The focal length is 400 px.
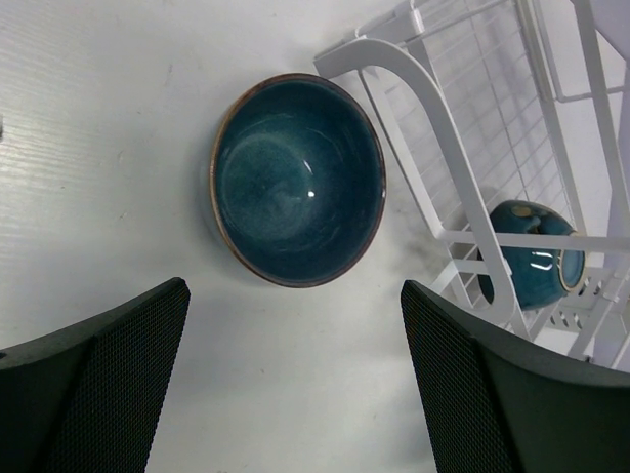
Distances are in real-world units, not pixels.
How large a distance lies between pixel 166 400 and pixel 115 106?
205mm

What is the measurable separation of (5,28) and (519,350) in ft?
0.957

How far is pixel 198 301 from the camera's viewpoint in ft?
0.966

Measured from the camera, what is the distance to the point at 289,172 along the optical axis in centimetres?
32.6

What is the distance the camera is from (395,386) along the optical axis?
0.427 meters

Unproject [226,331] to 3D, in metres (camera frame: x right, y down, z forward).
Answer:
(-0.068, 0.074, 0.309)

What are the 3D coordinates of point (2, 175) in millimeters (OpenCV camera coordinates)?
(-178, -34, 223)

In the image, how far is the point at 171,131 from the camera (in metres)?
0.276

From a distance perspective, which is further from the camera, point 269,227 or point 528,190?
point 528,190

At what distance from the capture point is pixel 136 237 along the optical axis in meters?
0.267

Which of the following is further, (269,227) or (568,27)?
(568,27)

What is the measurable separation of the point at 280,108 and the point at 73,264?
174 mm

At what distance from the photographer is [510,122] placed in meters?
0.523

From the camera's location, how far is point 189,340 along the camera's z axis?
0.958ft

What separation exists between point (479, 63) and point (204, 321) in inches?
16.98

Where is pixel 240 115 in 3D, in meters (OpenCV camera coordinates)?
(-0.048, -0.078, 0.259)

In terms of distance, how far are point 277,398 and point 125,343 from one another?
26.5cm

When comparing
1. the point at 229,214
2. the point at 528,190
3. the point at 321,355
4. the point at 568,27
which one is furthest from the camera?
the point at 568,27

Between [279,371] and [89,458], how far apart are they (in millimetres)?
264

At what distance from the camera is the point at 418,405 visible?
0.451 m

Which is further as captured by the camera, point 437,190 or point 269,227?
point 437,190

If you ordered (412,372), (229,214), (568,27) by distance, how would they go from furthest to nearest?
(568,27) > (412,372) > (229,214)

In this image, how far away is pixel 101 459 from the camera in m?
0.090
